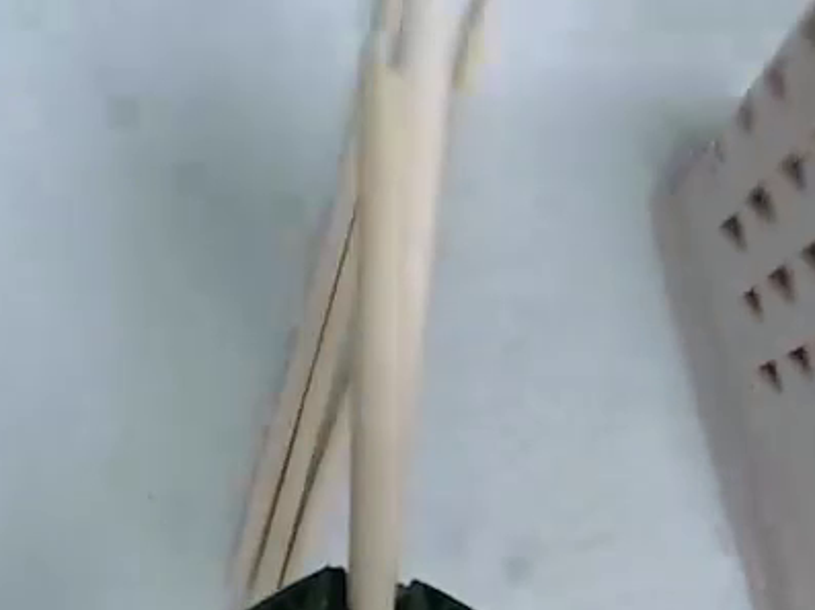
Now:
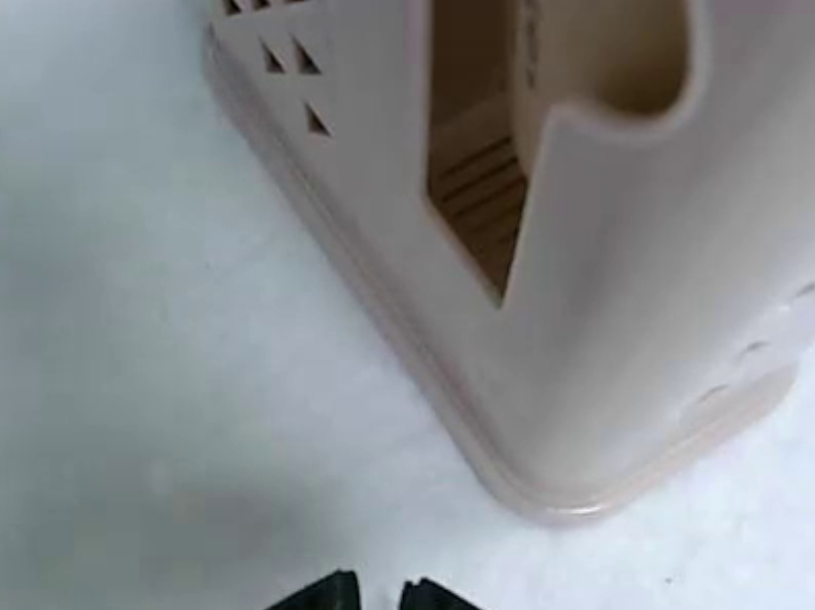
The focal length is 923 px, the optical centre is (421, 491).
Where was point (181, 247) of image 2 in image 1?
[582, 378]
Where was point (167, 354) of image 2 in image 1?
[545, 474]
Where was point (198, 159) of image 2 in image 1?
[617, 295]
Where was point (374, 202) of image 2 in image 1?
[800, 474]
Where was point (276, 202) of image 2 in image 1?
[673, 358]
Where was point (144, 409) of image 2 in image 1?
[515, 518]
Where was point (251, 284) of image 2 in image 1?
[631, 431]
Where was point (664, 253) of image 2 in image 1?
out of view
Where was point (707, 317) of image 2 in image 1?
out of view
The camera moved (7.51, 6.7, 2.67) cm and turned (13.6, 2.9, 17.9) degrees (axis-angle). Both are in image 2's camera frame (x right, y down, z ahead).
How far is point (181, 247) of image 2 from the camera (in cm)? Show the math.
In image 1: (582, 378)
Lens distortion: small
Corrected for the turn = (582, 378) rotated by (-13.6, -2.9, -17.9) degrees = (526, 558)
Shift in x = 526 - 181 = 345 px
Pixels from centre = 526 - 421 = 105 px
Depth = (focal length × move right - pixels from centre × move ahead) / shift = (923 × 7.51 - 105 × 2.67) / 345 = (6931.73 - 280.35) / 345 = 6651.38 / 345 = 19.3 cm
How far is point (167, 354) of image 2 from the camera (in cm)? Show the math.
In image 1: (545, 474)
Lens distortion: small
Corrected for the turn = (545, 474) rotated by (-13.6, -2.9, -17.9) degrees = (523, 661)
Shift in x = 523 - 167 = 356 px
Pixels from centre = 523 - 421 = 102 px
Depth = (focal length × move right - pixels from centre × move ahead) / shift = (923 × 7.51 - 102 × 2.67) / 356 = (6931.73 - 272.34) / 356 = 6659.39 / 356 = 18.7 cm
